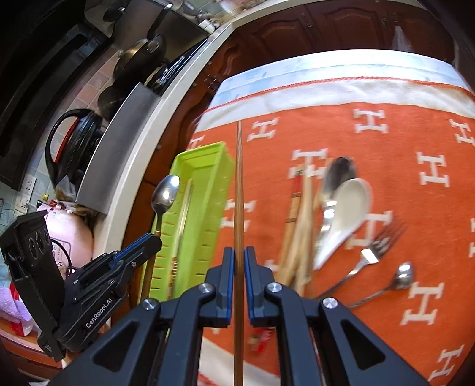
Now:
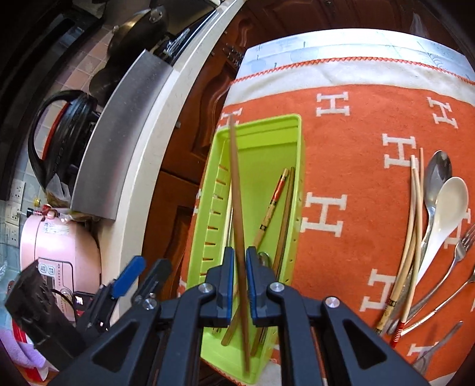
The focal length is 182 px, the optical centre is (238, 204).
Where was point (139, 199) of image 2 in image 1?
[125, 200]
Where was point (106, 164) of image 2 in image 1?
[104, 172]
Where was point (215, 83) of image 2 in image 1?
[195, 111]
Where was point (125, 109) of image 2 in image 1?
[121, 132]
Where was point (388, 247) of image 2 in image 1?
[283, 242]
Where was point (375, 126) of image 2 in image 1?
[291, 144]
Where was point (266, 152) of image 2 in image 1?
[210, 170]
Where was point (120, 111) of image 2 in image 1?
[117, 133]
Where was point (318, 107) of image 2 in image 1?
[251, 133]
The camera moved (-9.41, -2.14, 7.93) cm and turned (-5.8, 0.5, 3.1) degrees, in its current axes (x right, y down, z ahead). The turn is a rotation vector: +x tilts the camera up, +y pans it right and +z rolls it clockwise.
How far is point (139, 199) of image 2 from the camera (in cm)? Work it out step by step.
Same point in image 1: (125, 200)
Lens distortion: too large to triangulate
Estimated depth ≈ 25.2 cm
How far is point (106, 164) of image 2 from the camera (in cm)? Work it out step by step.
Same point in image 1: (104, 172)
Lens distortion: too large to triangulate
Estimated depth ≈ 24.2 cm
